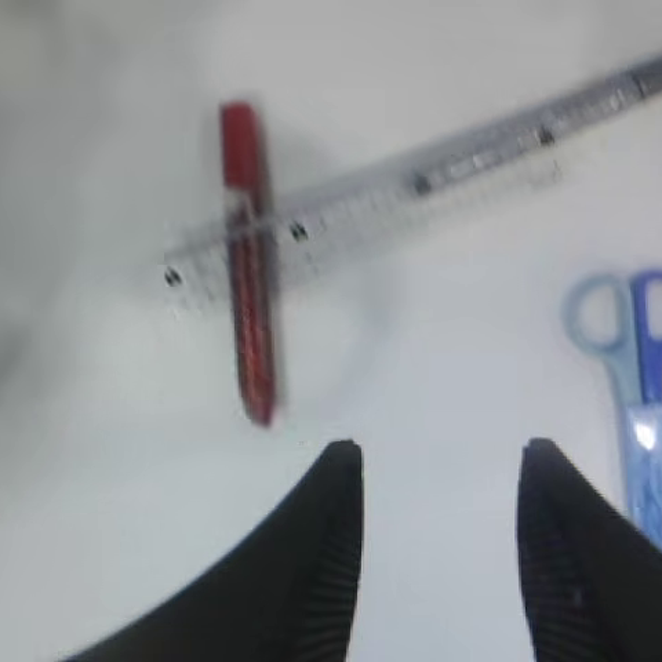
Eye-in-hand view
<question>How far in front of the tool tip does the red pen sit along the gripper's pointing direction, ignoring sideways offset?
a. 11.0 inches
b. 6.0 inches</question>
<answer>b</answer>
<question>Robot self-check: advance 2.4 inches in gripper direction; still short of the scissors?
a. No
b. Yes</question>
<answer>b</answer>
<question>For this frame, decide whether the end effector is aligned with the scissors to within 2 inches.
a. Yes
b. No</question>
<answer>b</answer>
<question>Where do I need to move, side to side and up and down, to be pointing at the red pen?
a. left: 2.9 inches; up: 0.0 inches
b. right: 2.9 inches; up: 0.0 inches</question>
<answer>a</answer>
